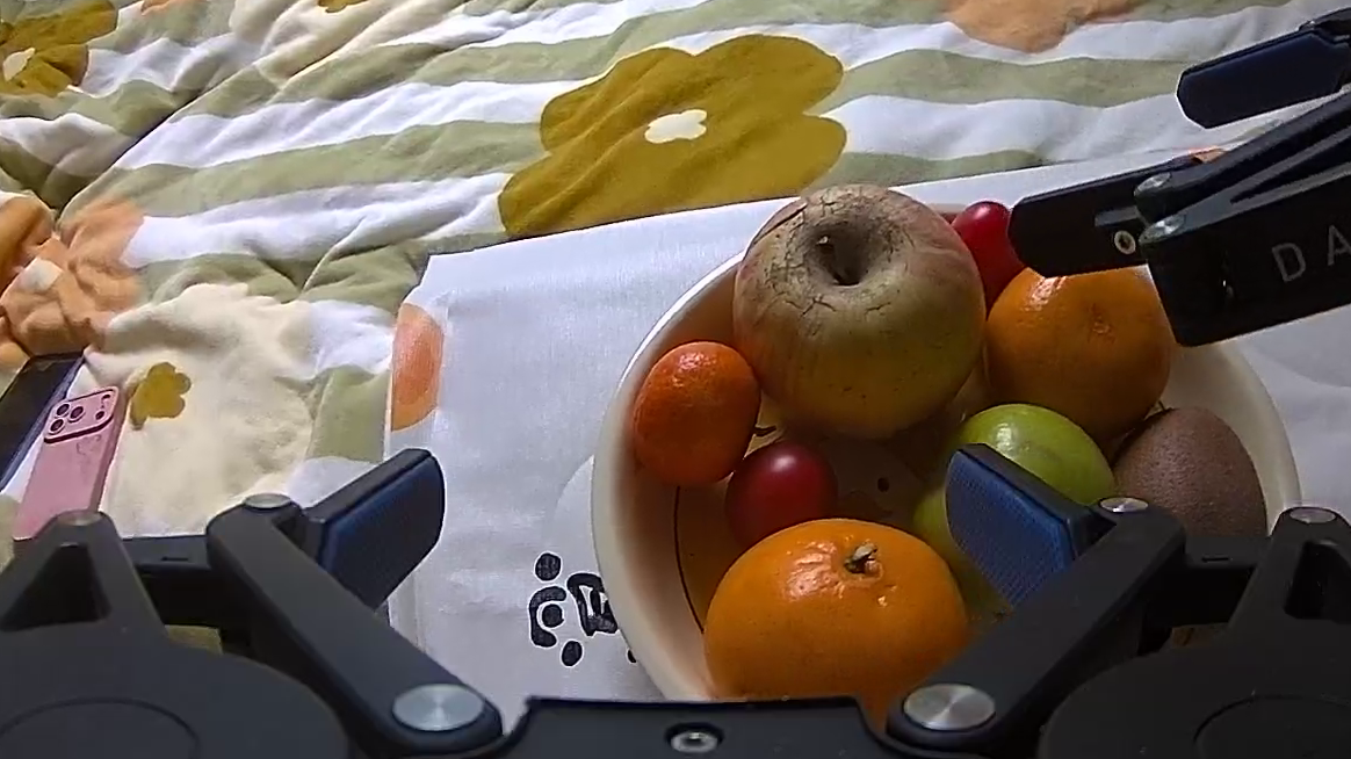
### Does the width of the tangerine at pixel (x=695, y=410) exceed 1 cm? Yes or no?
Yes

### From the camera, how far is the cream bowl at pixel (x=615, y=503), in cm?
Approx. 21.6 cm

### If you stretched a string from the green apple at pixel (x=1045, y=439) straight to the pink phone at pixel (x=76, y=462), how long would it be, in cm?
Approx. 60.4 cm

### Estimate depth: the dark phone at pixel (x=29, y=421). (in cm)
Approx. 52.2 cm

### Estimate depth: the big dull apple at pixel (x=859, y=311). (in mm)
Approx. 218 mm

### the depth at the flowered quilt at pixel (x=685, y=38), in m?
Approx. 0.762 m

